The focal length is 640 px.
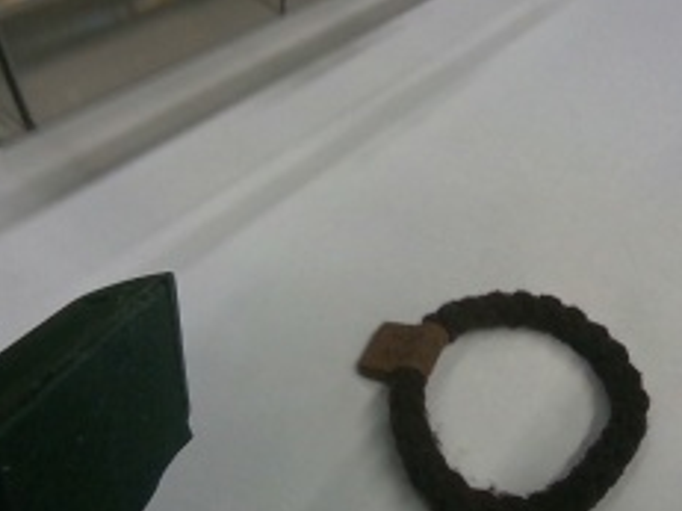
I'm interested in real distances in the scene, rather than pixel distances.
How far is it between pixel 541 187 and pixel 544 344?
58 mm

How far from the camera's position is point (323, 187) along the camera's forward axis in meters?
0.19

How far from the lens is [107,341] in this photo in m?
0.08

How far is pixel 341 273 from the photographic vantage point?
170 mm

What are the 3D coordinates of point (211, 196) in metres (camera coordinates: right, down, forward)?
(-0.035, -0.016, 0.186)

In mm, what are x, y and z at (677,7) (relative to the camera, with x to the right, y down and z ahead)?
(150, -112, 271)

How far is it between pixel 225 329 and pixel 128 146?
0.07m

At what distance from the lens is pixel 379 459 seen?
13.9 cm

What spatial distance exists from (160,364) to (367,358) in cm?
7.1

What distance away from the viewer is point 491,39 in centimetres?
24.4

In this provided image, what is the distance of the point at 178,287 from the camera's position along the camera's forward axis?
0.544ft

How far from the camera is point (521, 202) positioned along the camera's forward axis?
190mm

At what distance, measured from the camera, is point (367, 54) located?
23.3 cm

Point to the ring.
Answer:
(518, 412)

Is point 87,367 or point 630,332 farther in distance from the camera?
point 630,332

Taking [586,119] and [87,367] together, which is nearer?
[87,367]

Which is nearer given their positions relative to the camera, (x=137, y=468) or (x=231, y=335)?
(x=137, y=468)

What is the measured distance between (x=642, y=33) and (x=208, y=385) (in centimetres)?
22.4
